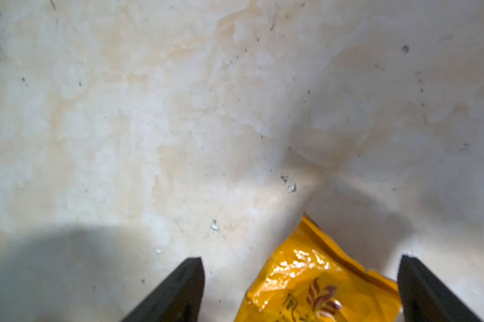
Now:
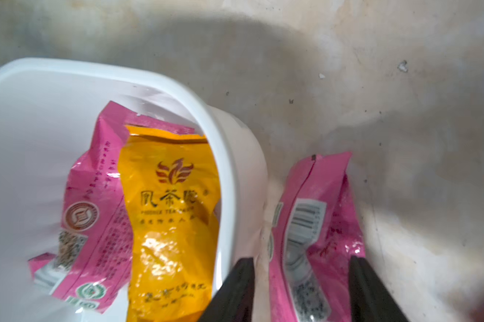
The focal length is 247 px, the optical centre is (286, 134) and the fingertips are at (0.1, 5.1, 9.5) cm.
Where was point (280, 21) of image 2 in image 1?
[114, 210]
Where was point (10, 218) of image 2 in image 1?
out of view
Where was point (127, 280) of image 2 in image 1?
out of view
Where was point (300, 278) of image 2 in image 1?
out of view
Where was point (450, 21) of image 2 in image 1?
[235, 175]
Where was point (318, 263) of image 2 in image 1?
out of view
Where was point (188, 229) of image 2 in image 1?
out of view
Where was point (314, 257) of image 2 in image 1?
out of view
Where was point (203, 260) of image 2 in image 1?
out of view
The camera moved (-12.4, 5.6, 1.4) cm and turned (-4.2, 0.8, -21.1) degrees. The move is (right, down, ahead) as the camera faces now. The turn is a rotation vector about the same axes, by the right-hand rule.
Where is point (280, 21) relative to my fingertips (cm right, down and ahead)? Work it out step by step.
Match in image 1: (114, 210)
Lens distortion: small
Without the rotation = (114, 210) rotated by (4.2, -0.8, 21.1) degrees = (98, 125)
Disparity in x = 98 - 280 = -182 px
Pixels from centre = 98 - 286 = -188 px
Depth = (focal length * move right - pixels from centre * move ahead) / disparity = (247 * (-12.4) - (-188) * 1.4) / (-182) = (-3062.8 - (-263.2)) / (-182) = -2799.6 / (-182) = 15.4 cm
Right of the camera ≈ -0.4 cm
Down from the camera ≈ -6.6 cm
From the fingertips = (right, down, depth) - fingertips = (-0.4, -6.6, 15.4) - (0.1, 5.1, 9.5) = (-0.5, -11.7, 5.9) cm
If I closed now, would that point be between the fingertips? no
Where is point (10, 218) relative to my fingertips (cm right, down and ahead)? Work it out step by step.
Match in image 1: out of view, so can't triangulate
Depth ≈ 13.6 cm
Right of the camera ≈ -15.3 cm
Down from the camera ≈ 4.3 cm
From the fingertips = (right, down, depth) - fingertips = (-15.3, 4.3, 13.6) - (0.1, 5.1, 9.5) = (-15.4, -0.8, 4.1) cm
If I closed now, would that point be between the fingertips? no
